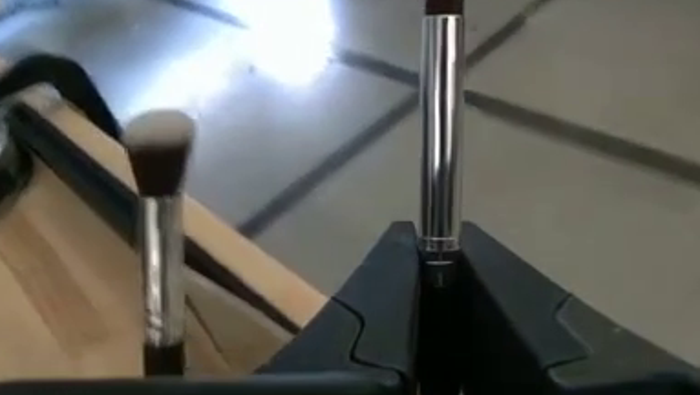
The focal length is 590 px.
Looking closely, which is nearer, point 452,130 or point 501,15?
point 452,130

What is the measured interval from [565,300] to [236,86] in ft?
7.224

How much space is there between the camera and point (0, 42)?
3072 mm

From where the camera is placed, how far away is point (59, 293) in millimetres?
317

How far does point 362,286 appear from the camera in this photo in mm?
79

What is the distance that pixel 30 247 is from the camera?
351 millimetres

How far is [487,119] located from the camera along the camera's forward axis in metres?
1.699

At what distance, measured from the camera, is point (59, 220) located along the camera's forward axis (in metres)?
0.364

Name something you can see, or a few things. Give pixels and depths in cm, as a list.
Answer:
- ferrule [441, 156]: 9.5 cm
- thin makeup brush [441, 119]: 9.5 cm

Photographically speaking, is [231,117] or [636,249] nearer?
[636,249]

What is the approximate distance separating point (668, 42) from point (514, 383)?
202.0 cm

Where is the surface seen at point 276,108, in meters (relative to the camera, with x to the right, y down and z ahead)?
(-0.243, -0.300, 2.007)

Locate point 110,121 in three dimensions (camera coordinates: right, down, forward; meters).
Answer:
(-0.194, -0.062, 0.492)

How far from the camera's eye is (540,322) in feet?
0.224

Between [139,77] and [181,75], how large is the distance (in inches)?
7.90

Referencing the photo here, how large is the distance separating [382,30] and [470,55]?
42.5cm

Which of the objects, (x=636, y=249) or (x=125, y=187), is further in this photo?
(x=636, y=249)

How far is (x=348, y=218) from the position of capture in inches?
60.24
